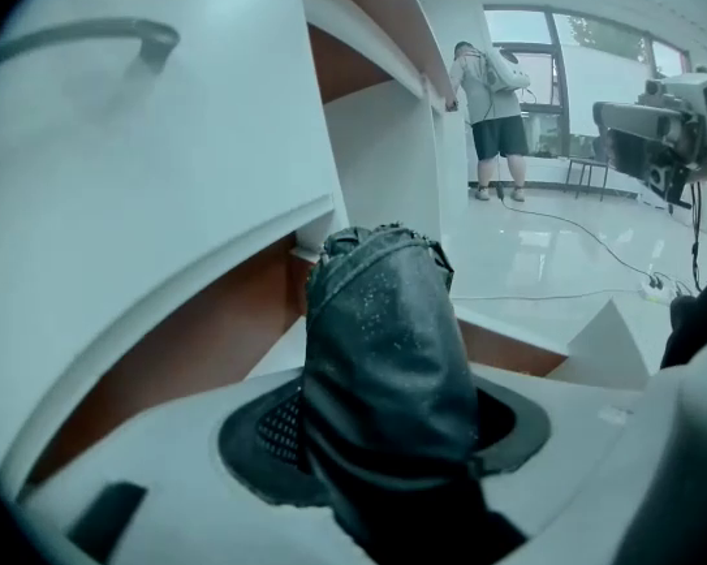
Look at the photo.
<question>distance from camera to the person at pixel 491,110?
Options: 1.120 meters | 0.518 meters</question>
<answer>1.120 meters</answer>
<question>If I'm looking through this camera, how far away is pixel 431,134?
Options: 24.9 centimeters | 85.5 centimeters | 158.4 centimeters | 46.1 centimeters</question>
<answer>46.1 centimeters</answer>
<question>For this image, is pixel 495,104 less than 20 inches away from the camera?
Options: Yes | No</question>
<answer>No</answer>
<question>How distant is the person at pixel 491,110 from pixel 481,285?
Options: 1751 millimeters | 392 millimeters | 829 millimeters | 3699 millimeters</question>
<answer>1751 millimeters</answer>
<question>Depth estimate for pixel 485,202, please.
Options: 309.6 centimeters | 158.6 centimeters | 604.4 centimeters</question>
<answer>158.6 centimeters</answer>
